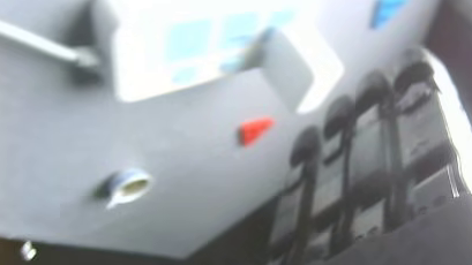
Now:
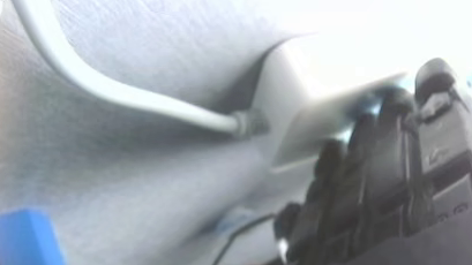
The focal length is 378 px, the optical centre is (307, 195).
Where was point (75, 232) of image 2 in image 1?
out of view
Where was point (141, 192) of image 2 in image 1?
[18, 130]
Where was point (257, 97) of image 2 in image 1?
[94, 33]
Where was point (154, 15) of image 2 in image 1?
out of view
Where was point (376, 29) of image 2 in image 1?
out of view
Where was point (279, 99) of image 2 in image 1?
[103, 27]
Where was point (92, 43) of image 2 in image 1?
out of view
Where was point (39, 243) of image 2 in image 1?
out of view
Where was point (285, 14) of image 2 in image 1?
out of view
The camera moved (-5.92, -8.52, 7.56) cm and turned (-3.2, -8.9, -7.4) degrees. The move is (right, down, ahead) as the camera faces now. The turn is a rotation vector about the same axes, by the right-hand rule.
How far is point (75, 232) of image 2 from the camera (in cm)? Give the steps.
Same point in image 1: out of view, so can't triangulate
Estimated depth ≈ 22.7 cm
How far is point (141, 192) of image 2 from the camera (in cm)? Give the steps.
Same point in image 1: (18, 130)
Lens distortion: small
With the camera's turn undone = (18, 130) rotated by (3.2, 8.9, 7.4) degrees = (109, 85)
Shift in y = 85 - 192 = -107 px
Pixels from centre = 85 - 195 = -110 px
Depth = (focal length * move down - pixels from centre * move ahead) / shift = (378 * (-8.52) - (-110) * 7.56) / (-107) = (-3220.56 - (-831.6)) / (-107) = -2388.96 / (-107) = 22.3 cm
